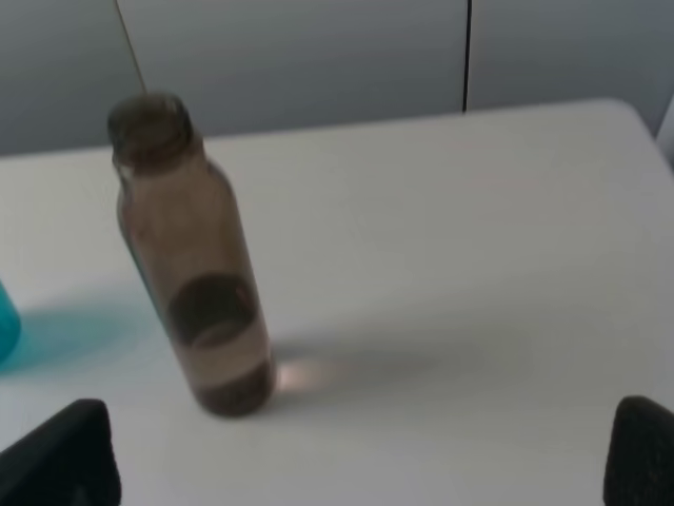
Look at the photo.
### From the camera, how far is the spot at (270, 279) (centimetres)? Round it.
50 centimetres

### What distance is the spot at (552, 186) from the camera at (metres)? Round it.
0.55 metres

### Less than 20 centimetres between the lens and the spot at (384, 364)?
no

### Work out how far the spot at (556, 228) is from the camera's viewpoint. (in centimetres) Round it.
52 centimetres

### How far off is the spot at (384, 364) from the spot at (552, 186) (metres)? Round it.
0.23 metres

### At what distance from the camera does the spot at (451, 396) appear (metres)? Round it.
0.42 metres

